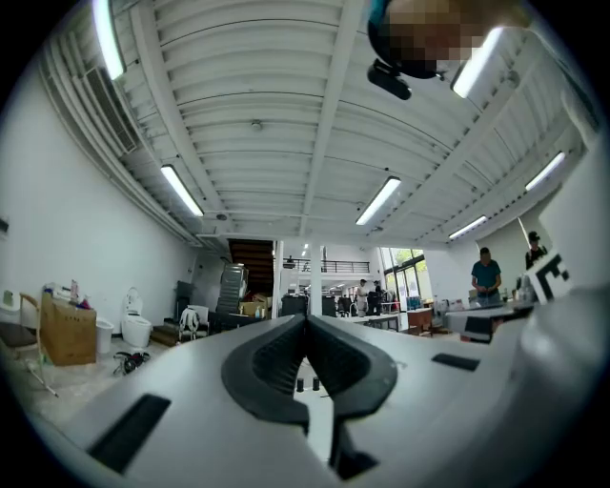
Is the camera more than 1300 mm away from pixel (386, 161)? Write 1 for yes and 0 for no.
1
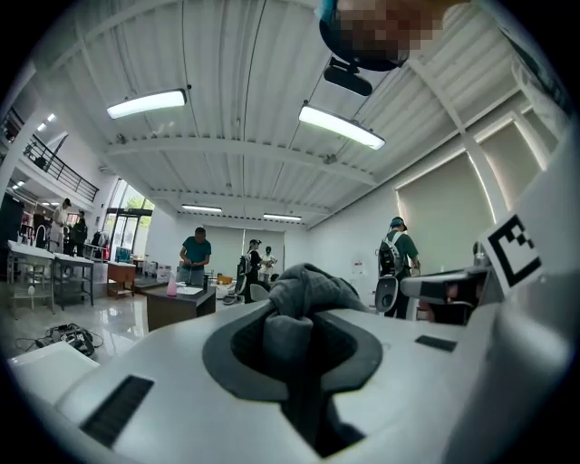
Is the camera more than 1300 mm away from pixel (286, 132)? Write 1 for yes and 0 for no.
1
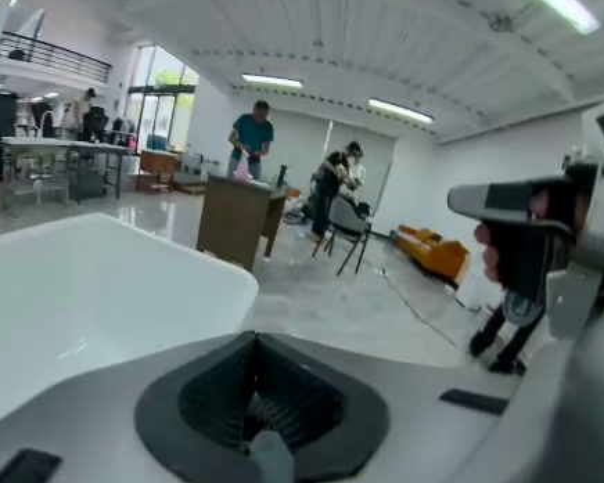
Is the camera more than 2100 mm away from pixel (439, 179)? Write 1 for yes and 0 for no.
1
